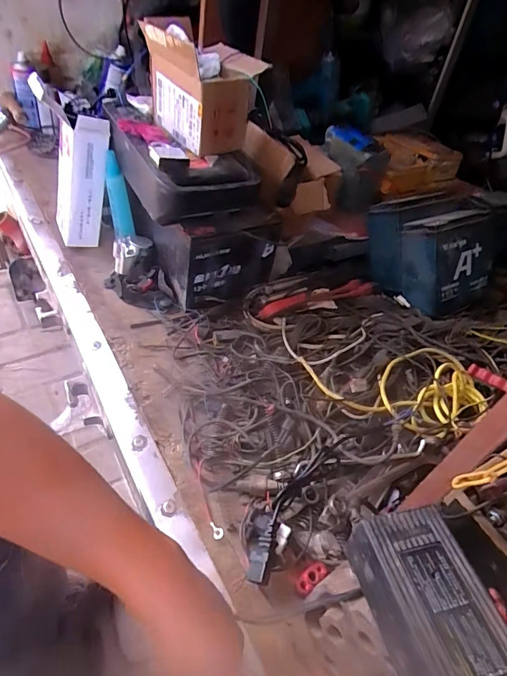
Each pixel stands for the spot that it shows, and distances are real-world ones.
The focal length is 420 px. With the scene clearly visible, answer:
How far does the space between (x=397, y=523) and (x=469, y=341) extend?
0.50 meters

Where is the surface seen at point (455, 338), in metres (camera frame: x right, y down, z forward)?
(0.356, 0.001, 0.735)

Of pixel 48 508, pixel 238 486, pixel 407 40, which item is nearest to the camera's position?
pixel 48 508

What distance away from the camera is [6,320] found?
3.596 feet

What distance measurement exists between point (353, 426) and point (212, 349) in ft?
0.85

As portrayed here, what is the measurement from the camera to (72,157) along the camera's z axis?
0.76 meters

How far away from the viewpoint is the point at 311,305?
76.8 cm

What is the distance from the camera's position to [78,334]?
2.340ft

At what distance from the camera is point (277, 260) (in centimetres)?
76.9

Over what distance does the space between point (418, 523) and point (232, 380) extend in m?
0.37

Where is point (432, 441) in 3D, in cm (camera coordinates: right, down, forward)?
(24.0, 13.8, 55.7)

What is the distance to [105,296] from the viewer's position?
751 millimetres

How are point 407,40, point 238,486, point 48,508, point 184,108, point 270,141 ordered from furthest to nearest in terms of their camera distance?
point 407,40 > point 270,141 > point 184,108 > point 238,486 > point 48,508

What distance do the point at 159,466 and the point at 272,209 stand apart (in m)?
0.45

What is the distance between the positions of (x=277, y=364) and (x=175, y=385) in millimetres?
161

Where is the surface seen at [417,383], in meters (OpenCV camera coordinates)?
(0.261, 0.072, 0.665)

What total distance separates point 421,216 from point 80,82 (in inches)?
39.57

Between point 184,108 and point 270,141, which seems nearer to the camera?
point 184,108

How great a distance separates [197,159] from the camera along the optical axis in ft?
2.05

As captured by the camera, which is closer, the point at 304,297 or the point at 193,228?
the point at 193,228

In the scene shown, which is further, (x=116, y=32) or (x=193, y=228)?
(x=116, y=32)

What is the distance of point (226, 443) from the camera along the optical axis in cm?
57.6

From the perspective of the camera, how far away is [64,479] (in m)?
0.28
